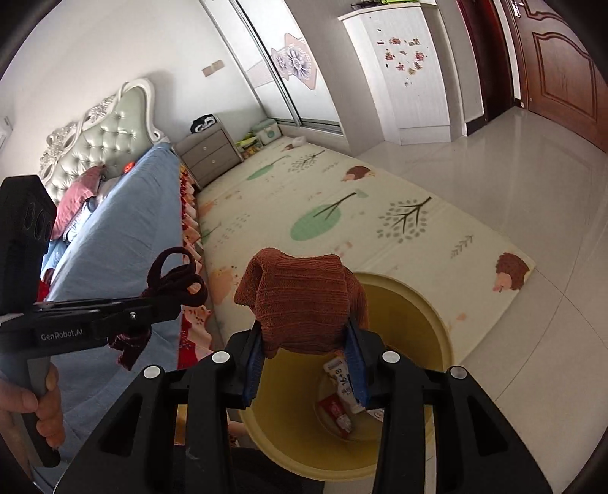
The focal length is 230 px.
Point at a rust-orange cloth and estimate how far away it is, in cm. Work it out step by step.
Location: (303, 301)
Edge pixels: (296, 258), (304, 352)
Size in pixels = sqrt((304 - 296)**2 + (352 - 258)**2) = 94 px
True size ~ 4.2 cm
Distance = focal length * true size / size in pixels = 230 * 4.2 / 94 = 10.3 cm
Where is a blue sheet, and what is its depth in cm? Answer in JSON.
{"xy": [136, 224], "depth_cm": 53.9}
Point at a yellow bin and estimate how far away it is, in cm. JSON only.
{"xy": [294, 433], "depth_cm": 29.9}
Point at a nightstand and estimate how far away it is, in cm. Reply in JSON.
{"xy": [209, 153], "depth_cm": 158.6}
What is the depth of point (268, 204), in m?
1.097
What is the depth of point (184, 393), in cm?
6.4
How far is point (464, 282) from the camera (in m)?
0.496
